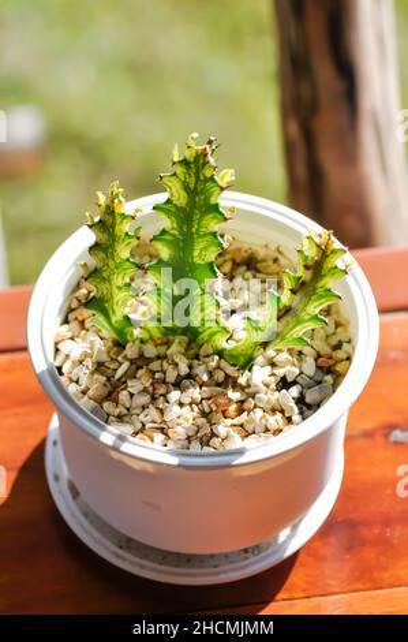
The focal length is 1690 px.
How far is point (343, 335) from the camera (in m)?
0.654
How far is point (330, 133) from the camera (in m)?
0.874
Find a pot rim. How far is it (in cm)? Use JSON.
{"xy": [224, 456], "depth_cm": 59.7}
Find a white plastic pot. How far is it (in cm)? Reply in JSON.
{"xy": [202, 478], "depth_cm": 60.7}
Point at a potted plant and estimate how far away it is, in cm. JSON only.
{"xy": [193, 374], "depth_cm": 64.6}
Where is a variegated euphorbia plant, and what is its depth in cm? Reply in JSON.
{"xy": [198, 265], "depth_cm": 61.4}
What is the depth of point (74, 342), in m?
0.653
